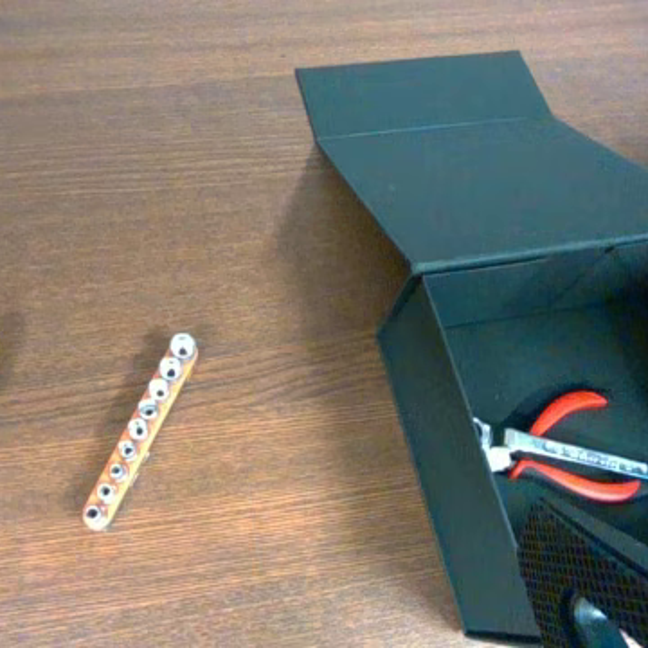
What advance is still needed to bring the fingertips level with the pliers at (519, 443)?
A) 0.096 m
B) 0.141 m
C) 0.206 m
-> C
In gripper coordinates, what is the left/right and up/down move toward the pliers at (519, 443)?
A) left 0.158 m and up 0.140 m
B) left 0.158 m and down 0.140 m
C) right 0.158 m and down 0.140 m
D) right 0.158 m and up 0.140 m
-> C
